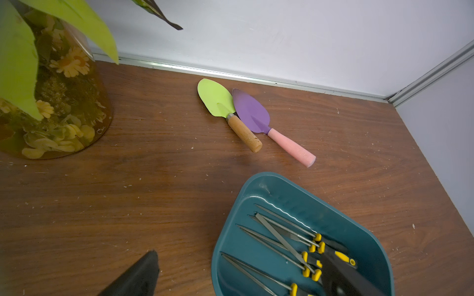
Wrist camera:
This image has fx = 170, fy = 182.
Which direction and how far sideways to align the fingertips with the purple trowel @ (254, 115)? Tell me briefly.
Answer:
About 0.037m to the right.
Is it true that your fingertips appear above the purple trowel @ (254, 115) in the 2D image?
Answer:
No.
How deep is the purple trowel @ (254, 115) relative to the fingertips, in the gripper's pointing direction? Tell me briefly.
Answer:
About 0.296m.
